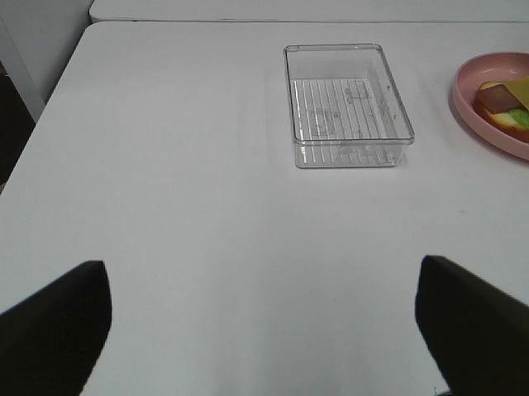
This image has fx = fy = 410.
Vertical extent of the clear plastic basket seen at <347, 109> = 4.6 centimetres
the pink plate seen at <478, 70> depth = 58.2 centimetres
